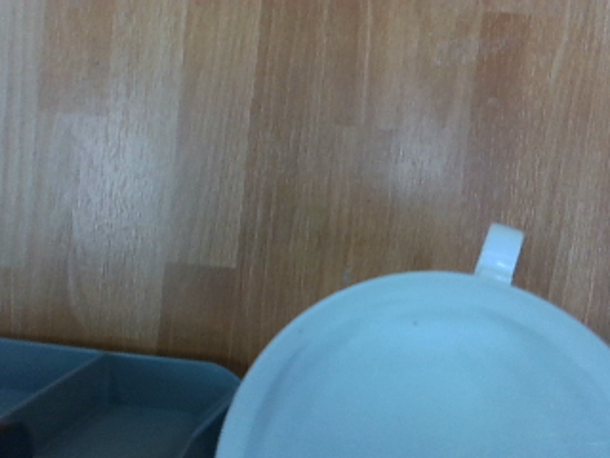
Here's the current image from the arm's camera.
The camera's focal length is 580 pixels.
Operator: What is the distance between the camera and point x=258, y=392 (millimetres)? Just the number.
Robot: 93
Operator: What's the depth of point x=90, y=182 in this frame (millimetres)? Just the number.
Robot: 223
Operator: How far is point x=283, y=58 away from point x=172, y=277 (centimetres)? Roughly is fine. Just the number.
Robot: 9
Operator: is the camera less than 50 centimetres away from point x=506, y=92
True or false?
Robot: true
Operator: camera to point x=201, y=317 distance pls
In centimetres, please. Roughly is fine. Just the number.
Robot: 22
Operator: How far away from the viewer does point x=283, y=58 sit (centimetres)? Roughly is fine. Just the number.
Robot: 22
